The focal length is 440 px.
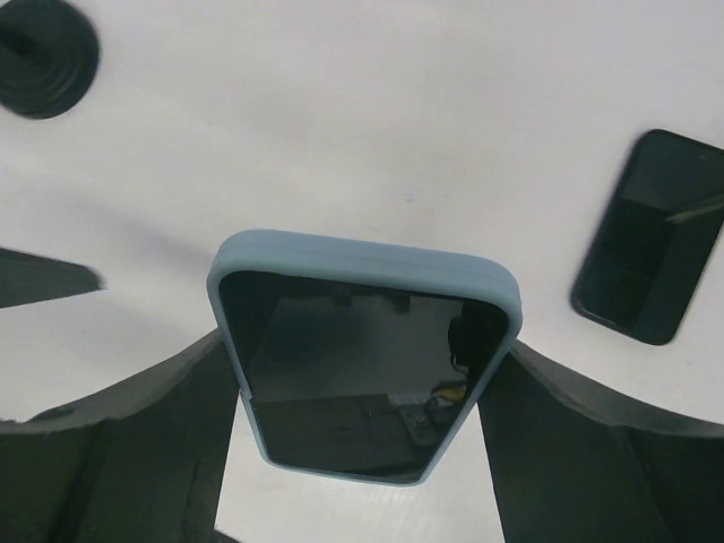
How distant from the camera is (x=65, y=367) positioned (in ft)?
1.230

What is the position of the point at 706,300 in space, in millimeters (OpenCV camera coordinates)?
(250, 17, 319)

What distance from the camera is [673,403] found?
0.315 m

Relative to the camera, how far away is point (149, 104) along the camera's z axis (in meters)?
0.387

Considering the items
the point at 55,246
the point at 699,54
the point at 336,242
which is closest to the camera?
the point at 336,242

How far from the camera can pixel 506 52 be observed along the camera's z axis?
1.159 ft

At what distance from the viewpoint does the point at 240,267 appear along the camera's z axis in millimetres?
97

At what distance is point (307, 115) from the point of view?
36.9 centimetres

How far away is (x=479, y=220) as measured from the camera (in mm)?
344

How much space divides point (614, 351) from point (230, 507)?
31.9 centimetres

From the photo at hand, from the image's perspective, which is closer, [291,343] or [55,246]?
[291,343]

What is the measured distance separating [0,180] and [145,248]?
15.9 cm

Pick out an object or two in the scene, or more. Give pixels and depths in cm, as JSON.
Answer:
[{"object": "light blue case", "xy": [362, 379], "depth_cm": 12.4}]

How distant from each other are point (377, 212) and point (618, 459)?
30.4 cm

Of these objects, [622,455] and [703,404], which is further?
[703,404]

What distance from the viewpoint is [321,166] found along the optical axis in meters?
0.364

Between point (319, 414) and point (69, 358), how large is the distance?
33.5cm

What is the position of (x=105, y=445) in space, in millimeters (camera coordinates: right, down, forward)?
(-39, 25, 66)
